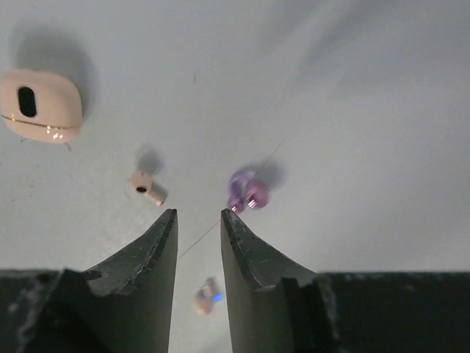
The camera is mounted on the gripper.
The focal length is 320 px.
Taken left-right from the claw, the charging case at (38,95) is located 0.10 metres left.
Depth-wise, along the approach, the charging case lies in front of the fingers by 0.08 metres.
